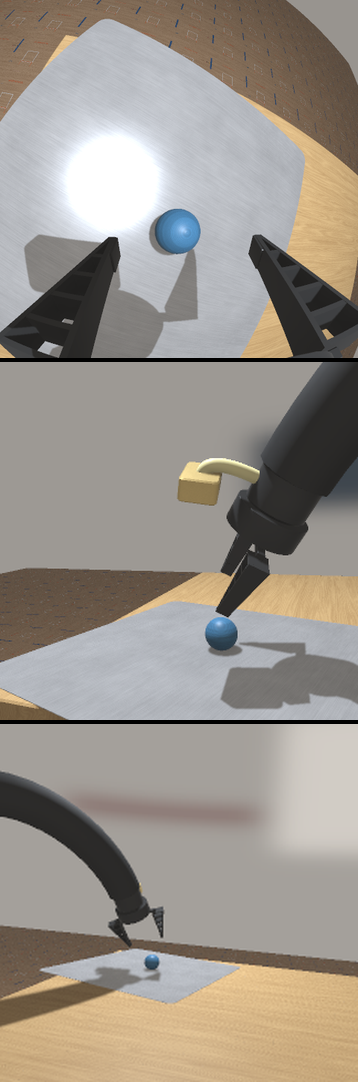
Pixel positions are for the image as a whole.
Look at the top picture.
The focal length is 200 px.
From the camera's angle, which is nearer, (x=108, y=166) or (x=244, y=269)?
(x=108, y=166)

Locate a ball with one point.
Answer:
(177, 231)

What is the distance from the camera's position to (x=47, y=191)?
0.154 m

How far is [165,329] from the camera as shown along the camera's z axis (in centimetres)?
17.0

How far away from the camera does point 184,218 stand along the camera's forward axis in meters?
0.160

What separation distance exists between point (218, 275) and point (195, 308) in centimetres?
4.4

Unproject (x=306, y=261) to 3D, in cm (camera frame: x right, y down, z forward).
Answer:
(20.8, 13.2, 26.7)

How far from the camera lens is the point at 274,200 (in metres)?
0.253

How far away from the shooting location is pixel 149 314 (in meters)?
0.168

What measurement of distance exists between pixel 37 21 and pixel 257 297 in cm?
165.5

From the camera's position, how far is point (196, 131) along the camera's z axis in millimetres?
223

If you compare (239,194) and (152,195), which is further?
(239,194)

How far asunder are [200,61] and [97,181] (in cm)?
130.7

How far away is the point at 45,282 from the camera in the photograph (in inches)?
5.41

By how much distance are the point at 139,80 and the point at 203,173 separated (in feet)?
0.410

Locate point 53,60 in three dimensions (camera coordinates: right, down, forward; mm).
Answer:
(-139, -134, 172)

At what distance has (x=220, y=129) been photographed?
237 mm

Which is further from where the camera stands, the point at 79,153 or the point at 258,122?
the point at 258,122
